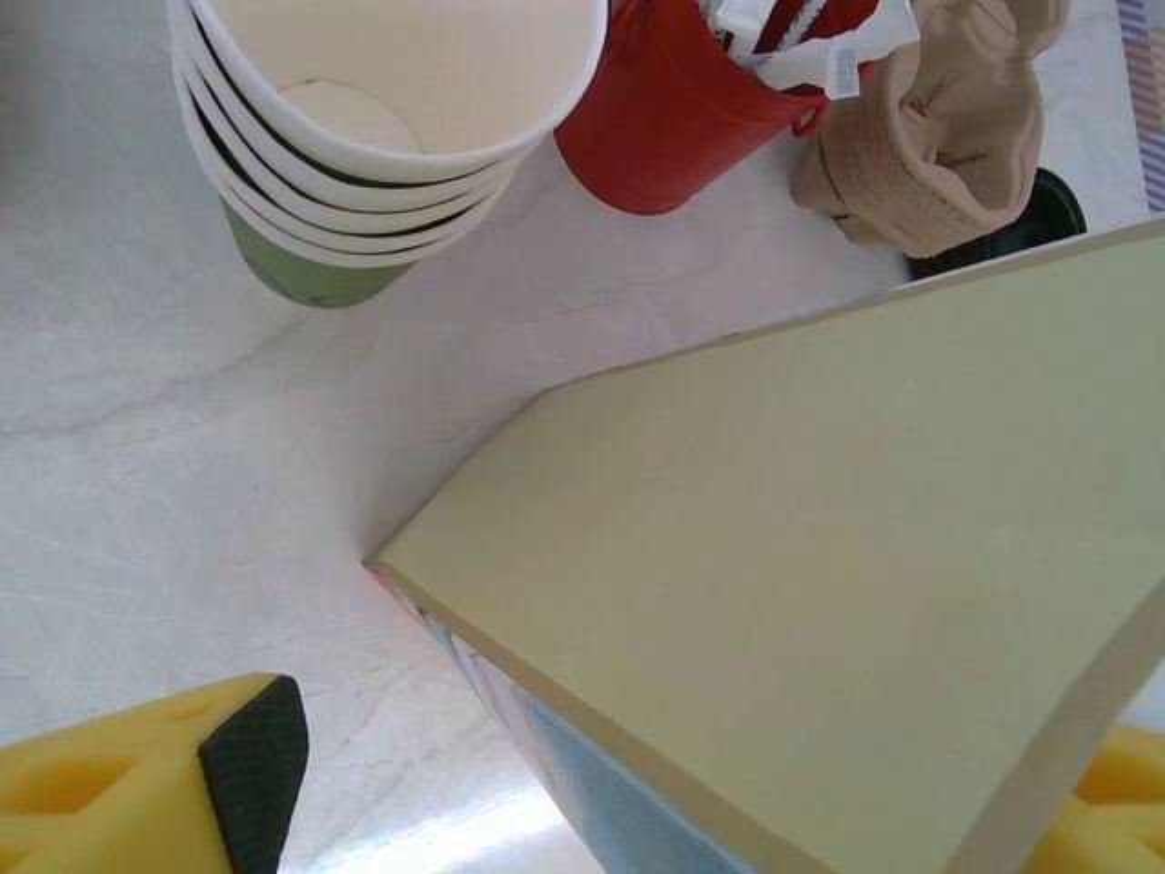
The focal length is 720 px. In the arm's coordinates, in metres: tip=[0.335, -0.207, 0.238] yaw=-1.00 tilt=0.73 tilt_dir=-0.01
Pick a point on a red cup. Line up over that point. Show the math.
Red cup: at (668, 113)
Going straight down, the gripper lands at: (501, 673)
Gap right in the image ≈ 0.109 m
Gap up in the image ≈ 0.189 m
Image right, in the arm's axes = (cos(yaw), sin(yaw)) = (cos(-1.00), sin(-1.00)) = (0.540, -0.841)
Image up, in the arm's axes = (-sin(yaw), cos(yaw)) = (0.841, 0.540)
Move = gap right × image right + gap up × image up = 0.109 × (0.540, -0.841) + 0.189 × (0.841, 0.540) = (0.218, 0.010) m
New position = tip + move = (0.335, -0.207) + (0.218, 0.010) = (0.553, -0.197) m
Length of the move = √(0.218² + 0.010²) = 0.218 m
Lined up before moving (within 0.02 m)? 0.218 ≥ 0.02, so no
